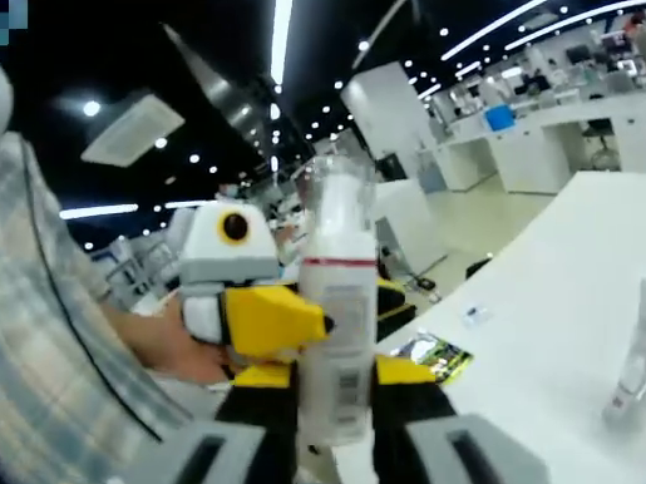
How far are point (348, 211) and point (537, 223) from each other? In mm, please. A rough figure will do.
about 764mm
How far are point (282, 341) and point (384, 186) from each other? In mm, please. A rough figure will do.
about 2375mm
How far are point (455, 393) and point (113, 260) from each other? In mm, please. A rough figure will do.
about 5611mm
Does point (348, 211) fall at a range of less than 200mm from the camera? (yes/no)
yes
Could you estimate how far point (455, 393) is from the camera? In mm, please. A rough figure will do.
about 324mm
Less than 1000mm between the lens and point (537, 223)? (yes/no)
yes
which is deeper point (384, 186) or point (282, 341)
point (384, 186)
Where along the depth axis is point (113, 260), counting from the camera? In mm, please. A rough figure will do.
about 3917mm
